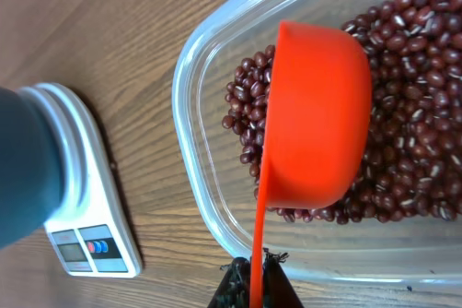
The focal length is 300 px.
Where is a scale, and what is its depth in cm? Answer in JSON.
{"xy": [87, 230], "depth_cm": 31.7}
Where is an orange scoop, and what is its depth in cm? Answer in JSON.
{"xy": [318, 105], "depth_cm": 9.3}
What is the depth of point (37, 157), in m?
0.253
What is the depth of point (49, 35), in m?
0.327
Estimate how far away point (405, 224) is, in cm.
16.6
